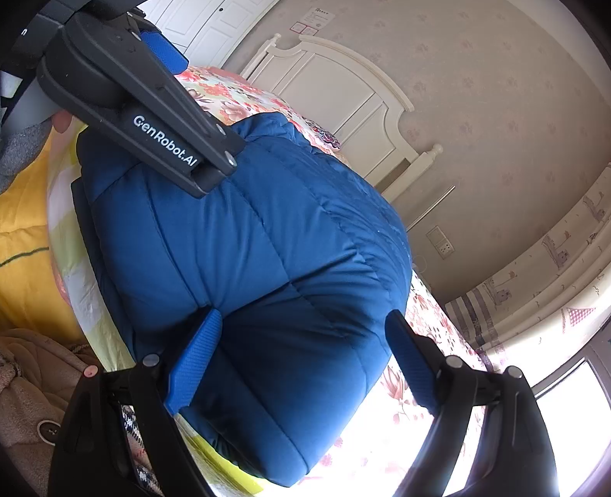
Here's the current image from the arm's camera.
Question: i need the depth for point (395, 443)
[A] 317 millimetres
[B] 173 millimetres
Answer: [B] 173 millimetres

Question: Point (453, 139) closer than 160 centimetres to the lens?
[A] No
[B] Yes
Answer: [B] Yes

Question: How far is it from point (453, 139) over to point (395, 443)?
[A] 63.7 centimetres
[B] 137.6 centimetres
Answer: [B] 137.6 centimetres

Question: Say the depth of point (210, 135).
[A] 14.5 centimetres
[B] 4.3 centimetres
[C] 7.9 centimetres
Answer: [C] 7.9 centimetres

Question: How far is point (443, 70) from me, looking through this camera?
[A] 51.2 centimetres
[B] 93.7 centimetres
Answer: [B] 93.7 centimetres

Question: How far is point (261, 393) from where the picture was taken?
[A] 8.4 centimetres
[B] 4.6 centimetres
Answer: [A] 8.4 centimetres

